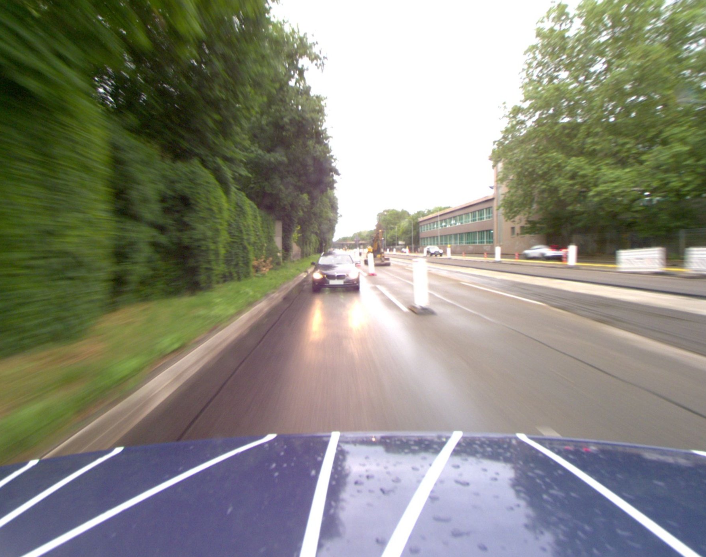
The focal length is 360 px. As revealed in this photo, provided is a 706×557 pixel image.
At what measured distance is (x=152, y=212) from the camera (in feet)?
29.1

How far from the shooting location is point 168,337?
6062 millimetres

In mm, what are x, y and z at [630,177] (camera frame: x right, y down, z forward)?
(20594, -7653, 27585)

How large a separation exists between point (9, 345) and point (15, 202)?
181 centimetres

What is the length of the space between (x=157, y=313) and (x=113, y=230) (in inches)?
82.5

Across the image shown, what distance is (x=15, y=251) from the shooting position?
13.9 feet

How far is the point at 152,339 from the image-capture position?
5783 millimetres

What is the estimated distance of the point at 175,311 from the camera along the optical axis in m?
8.76

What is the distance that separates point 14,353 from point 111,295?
3.64m

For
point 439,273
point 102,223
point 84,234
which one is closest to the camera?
point 84,234

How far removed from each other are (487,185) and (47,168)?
179 ft

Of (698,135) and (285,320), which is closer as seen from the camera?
(285,320)

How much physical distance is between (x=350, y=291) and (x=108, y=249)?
27.9ft

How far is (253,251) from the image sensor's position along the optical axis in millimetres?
17020

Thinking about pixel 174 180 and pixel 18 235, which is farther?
pixel 174 180

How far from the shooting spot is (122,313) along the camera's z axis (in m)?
8.30

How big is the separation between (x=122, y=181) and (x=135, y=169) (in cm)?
44

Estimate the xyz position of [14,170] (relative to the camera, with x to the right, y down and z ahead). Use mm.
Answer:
(-4273, -1360, 4246)

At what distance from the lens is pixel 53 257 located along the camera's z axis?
4900 millimetres

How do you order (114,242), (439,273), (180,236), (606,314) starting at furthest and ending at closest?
(439,273) > (180,236) > (606,314) > (114,242)

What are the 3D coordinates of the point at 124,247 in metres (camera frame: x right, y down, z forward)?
(-5.12, -0.69, 7.78)

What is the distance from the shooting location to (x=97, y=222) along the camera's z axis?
602cm

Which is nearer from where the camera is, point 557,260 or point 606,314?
point 606,314
